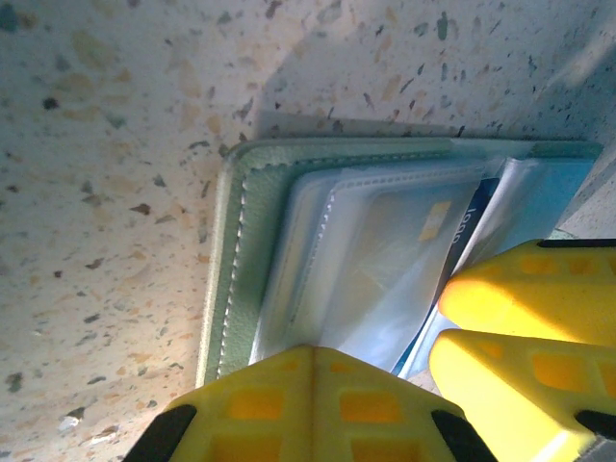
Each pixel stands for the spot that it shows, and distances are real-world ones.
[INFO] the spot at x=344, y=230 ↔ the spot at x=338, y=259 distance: 7 mm
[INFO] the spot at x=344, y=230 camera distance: 78 mm
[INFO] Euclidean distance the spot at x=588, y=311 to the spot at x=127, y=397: 120 mm
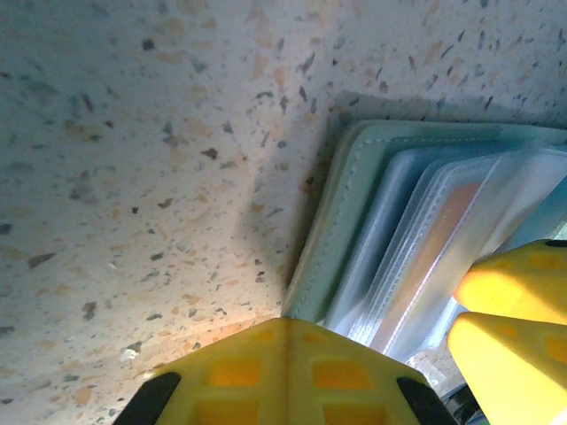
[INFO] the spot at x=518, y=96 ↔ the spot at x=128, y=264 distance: 108 mm
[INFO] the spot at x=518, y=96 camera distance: 96 mm
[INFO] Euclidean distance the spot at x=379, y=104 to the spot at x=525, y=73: 52 mm
